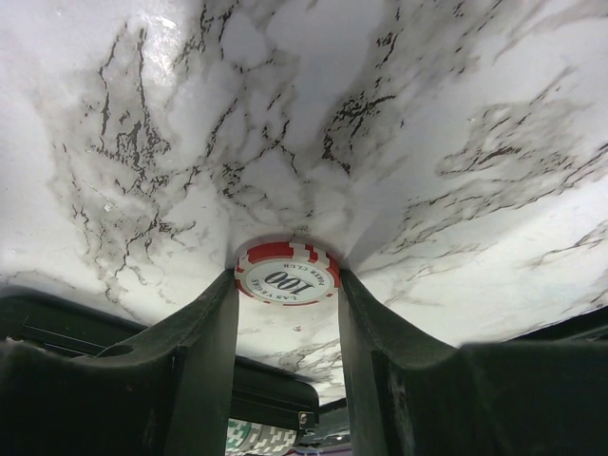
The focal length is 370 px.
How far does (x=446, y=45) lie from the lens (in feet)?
0.24

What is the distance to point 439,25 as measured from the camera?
2.79 inches

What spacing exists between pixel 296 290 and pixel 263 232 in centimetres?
3.1

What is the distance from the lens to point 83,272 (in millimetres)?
150

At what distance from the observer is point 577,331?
0.18 metres

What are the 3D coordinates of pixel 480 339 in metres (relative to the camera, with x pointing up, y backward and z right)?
(-0.060, -0.204, 0.096)

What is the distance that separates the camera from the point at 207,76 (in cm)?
8.0

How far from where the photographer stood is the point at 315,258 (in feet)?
0.43

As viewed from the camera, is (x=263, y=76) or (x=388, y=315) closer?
(x=263, y=76)

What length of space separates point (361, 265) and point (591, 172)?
3.02 inches

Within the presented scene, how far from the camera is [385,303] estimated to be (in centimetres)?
16.9

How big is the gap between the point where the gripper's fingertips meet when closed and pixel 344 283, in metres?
0.02

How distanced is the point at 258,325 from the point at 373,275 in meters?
0.07

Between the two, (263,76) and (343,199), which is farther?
(343,199)

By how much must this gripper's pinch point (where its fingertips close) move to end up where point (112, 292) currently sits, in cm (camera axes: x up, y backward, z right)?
(-0.8, -1.5, -8.0)

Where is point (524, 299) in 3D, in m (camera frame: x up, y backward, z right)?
(-0.031, -0.164, 0.097)

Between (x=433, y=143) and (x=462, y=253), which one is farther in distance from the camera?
(x=462, y=253)

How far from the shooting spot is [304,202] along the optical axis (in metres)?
0.11

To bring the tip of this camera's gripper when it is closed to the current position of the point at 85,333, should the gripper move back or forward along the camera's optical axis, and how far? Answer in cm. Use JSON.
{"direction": "forward", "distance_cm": 2.2}

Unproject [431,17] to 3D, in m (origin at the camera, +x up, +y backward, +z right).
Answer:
(0.040, -0.070, 0.024)

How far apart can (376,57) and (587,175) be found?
2.82 inches

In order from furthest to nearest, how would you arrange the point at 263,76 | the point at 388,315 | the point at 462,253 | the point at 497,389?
1. the point at 462,253
2. the point at 388,315
3. the point at 263,76
4. the point at 497,389

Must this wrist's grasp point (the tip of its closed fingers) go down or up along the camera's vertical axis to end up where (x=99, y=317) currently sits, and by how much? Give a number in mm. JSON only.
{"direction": "down", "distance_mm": 24}

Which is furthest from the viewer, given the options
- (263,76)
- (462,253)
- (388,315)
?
(462,253)

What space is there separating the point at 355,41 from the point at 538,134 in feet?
0.17

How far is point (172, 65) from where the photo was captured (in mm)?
78

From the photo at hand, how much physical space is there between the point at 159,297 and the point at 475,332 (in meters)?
0.16
